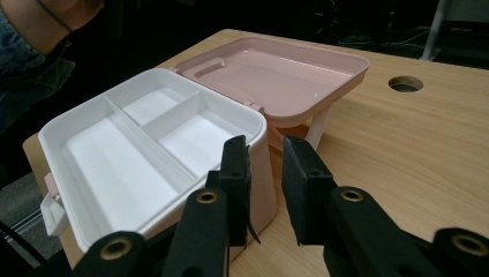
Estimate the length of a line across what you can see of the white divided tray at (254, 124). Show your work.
Real size ≈ 15.8 cm
Edges: (62, 196), (240, 105)
Size in pixels = √((240 - 62)² + (196 - 105)²) = 200 px
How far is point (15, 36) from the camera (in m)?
0.292
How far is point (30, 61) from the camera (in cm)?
31.2
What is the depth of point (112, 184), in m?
0.226
